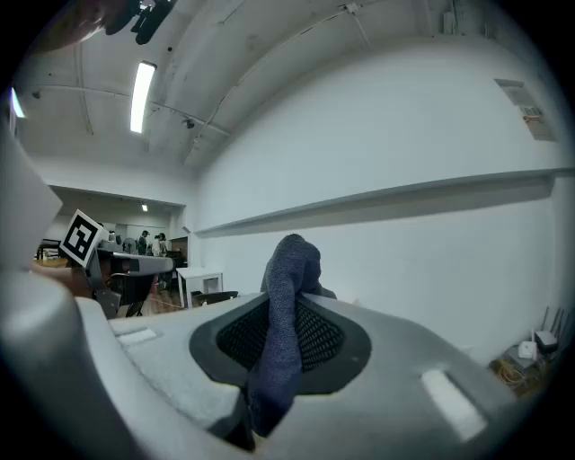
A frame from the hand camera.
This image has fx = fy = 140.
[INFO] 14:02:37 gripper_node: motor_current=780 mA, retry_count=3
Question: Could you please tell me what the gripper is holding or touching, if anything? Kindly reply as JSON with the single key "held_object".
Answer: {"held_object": "dark fabric item, possibly a sock"}

Question: What distance separates the cloth seen at <286, 296> from the point at <314, 146>? Tell me briefly.
Answer: approx 1.093 m

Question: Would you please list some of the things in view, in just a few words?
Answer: Ceiling light, walls, white table, black-and-white marker, cables, people

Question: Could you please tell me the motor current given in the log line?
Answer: 780 mA

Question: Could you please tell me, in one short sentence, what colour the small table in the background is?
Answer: The small table is white.

